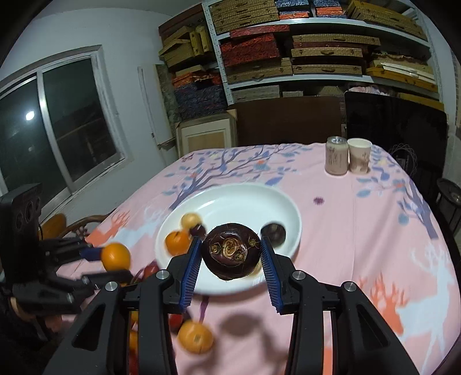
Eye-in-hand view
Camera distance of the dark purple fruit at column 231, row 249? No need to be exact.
11 cm

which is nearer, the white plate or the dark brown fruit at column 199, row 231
The dark brown fruit

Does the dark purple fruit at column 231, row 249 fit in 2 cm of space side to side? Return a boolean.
False

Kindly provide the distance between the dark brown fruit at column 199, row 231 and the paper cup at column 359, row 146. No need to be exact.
43 cm

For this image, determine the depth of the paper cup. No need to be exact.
35 cm

